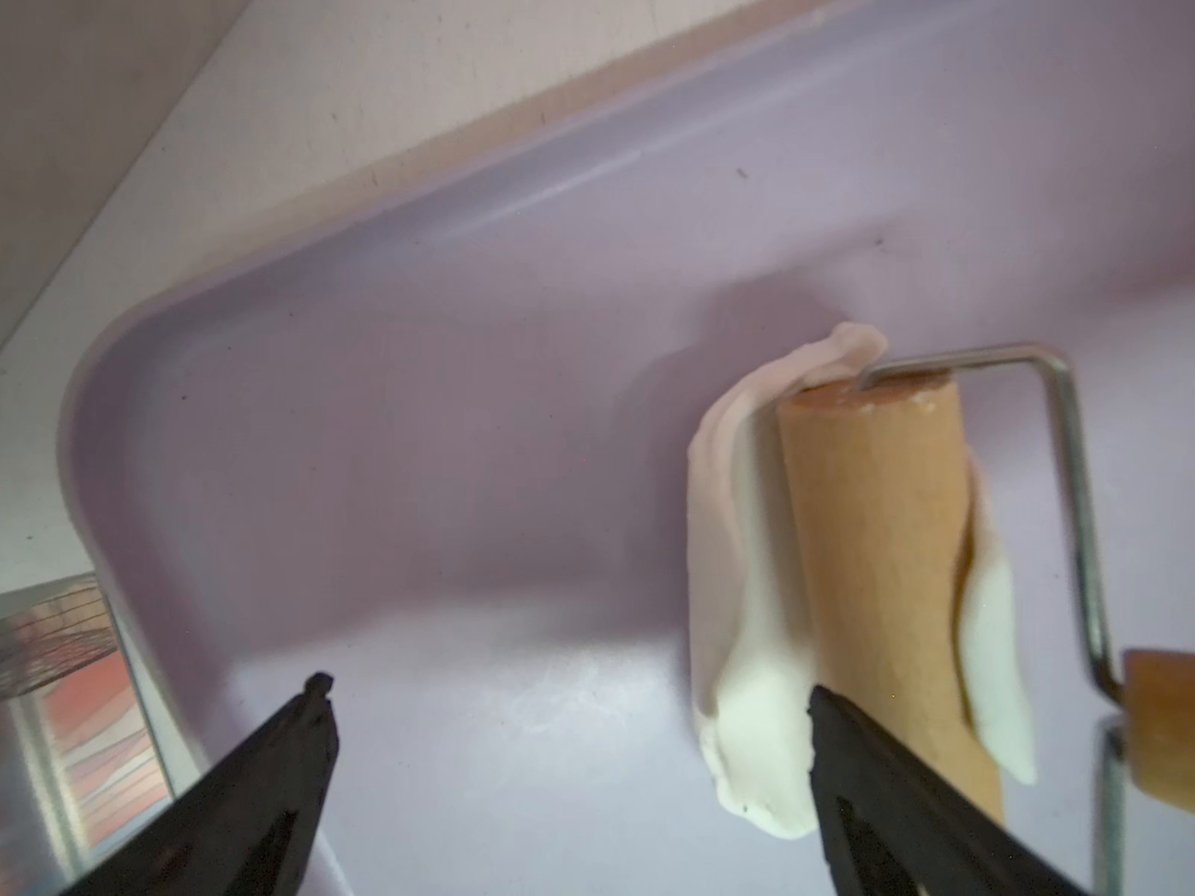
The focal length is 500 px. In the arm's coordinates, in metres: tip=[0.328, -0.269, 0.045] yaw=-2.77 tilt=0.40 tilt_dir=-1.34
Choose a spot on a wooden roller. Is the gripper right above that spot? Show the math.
Wooden roller: pixel (877, 458)
Where the gripper would land: (556, 647)
Offset right in the picture ~ 0.057 m
Offset up in the picture ~ 0.047 m
Picture right, in the arm's axes = (cos(yaw), sin(yaw)) = (cos(-2.77), sin(-2.77)) = (-0.932, -0.363)
Picture up, in the arm's axes = (-sin(yaw), cos(yaw)) = (0.363, -0.932)
Move = offset right * picture right + offset up * picture up = 0.057 * (-0.932, -0.363) + 0.047 * (0.363, -0.932) = (-0.036, -0.064) m
New position = tip + move = (0.328, -0.269) + (-0.036, -0.064) = (0.292, -0.333) m
Length of the move = sqrt((-0.036)**2 + (-0.064)**2) = 0.073 m
Lined up (within 0.02 m)? 0.073 >= 0.02, so no
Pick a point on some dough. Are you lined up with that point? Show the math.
Dough: pixel (753, 651)
Where the gripper would land: (556, 647)
Offset right in the picture ~ 0.047 m
Offset up in the picture ~ 0.000 m
Picture right, in the arm's axes = (cos(yaw), sin(yaw)) = (cos(-2.77), sin(-2.77)) = (-0.932, -0.363)
Picture up, in the arm's axes = (-sin(yaw), cos(yaw)) = (0.363, -0.932)
Move = offset right * picture right + offset up * picture up = 0.047 * (-0.932, -0.363) + 0.000 * (0.363, -0.932) = (-0.044, -0.017) m
New position = tip + move = (0.328, -0.269) + (-0.044, -0.017) = (0.284, -0.286) m
Length of the move = sqrt((-0.044)**2 + (-0.017)**2) = 0.047 m
Lined up (within 0.02 m)? 0.047 >= 0.02, so no
